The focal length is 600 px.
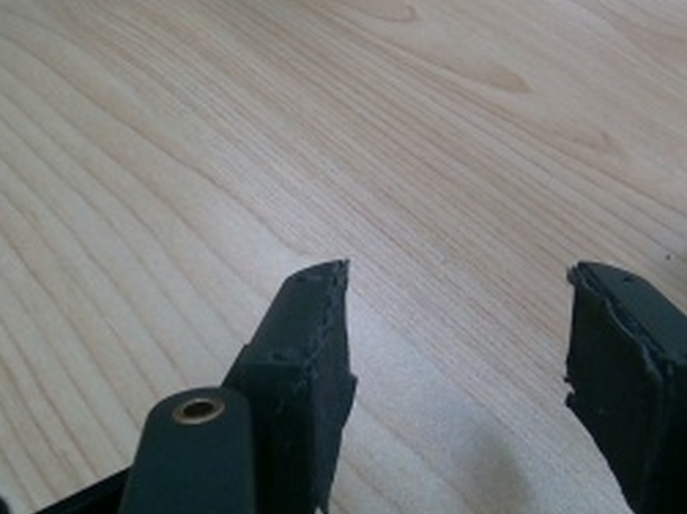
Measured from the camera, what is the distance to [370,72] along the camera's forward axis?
0.200m

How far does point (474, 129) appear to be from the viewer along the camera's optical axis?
18.5 cm

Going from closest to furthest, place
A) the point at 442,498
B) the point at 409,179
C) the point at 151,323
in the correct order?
the point at 442,498 < the point at 151,323 < the point at 409,179

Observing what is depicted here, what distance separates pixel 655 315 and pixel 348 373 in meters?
0.052

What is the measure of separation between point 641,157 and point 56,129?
0.589 ft

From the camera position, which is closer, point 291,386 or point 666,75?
point 291,386

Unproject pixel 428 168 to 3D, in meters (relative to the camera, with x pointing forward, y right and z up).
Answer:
(0.177, 0.026, 0.027)

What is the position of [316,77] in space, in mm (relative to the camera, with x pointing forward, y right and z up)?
(199, -8, 59)

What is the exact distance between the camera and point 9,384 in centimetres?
14.8

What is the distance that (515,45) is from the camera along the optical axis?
20.5cm

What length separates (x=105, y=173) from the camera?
181 millimetres

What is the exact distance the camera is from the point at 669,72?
0.196 m

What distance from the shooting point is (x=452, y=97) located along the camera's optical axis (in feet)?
0.633

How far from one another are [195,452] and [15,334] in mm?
113

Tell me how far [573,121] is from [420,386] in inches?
4.05

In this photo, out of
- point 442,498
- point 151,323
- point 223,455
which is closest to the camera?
point 223,455

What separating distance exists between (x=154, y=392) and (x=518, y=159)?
4.73 inches

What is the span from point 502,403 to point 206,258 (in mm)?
85

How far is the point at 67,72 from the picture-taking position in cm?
20.5

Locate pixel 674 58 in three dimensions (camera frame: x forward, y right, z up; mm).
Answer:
(200, 117, 71)

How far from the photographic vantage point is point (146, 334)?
153 mm

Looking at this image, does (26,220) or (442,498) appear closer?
(442,498)

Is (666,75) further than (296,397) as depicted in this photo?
Yes
